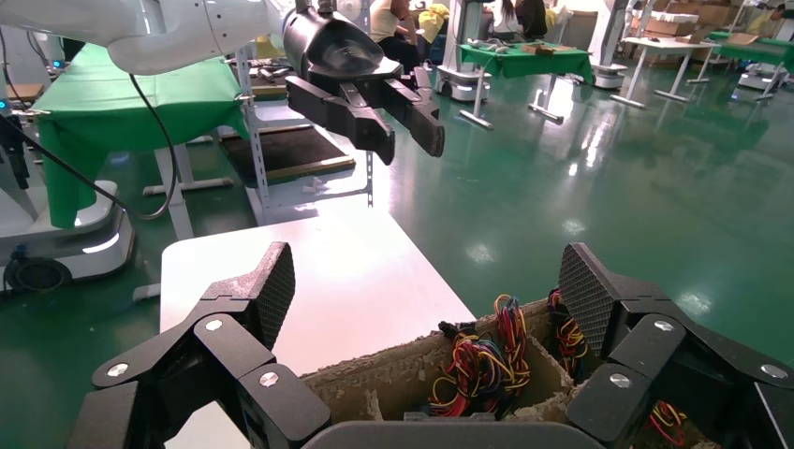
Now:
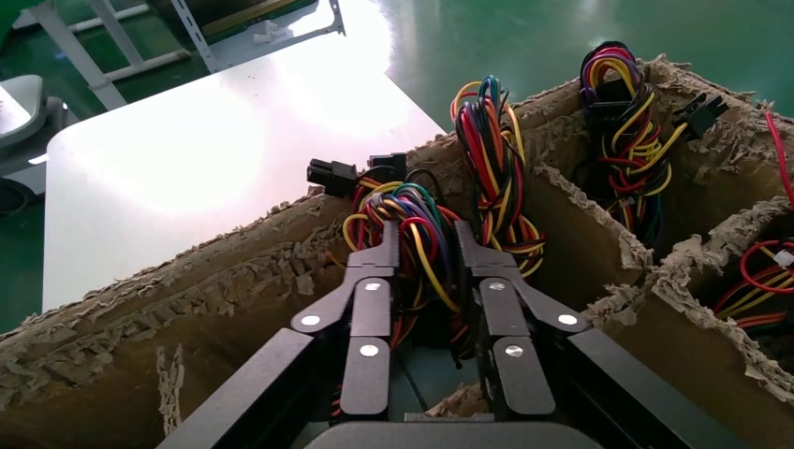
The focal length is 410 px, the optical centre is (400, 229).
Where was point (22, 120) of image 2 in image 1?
[90, 217]
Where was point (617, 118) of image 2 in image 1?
[562, 320]
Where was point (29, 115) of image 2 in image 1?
[100, 215]
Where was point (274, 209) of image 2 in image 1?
[418, 338]
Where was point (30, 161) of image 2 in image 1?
[83, 250]
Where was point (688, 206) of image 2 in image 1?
[595, 365]
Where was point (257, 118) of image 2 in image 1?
[323, 261]
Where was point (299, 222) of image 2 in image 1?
[427, 345]
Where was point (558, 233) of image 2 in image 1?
[535, 368]
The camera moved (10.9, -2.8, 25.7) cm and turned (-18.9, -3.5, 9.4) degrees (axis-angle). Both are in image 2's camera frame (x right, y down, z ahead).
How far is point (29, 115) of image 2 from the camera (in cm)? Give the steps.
Same point in image 1: (100, 215)
Lens distortion: small
With the camera's turn undone = (100, 215) rotated by (18.9, 3.5, -9.4) degrees = (115, 127)
Shift in x = 115 - 29 = 86 px
Pixels from centre = 115 - 400 = -285 px
Depth = (focal length * move right - pixels from centre * move ahead) / shift = (410 * 10.9 - (-285) * 25.7) / 86 = (4469 - (-7324.5)) / 86 = 11793.5 / 86 = 137.1 cm
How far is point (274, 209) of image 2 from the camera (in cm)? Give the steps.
Same point in image 1: (418, 338)
Lens distortion: small
With the camera's turn undone = (418, 338) rotated by (18.9, 3.5, -9.4) degrees = (449, 195)
Shift in x = 449 - 274 = 175 px
Pixels from centre = 449 - 400 = 49 px
Depth = (focal length * move right - pixels from centre * move ahead) / shift = (410 * 10.9 - 49 * 25.7) / 175 = (4469 - 1259.3) / 175 = 3209.7 / 175 = 18.3 cm
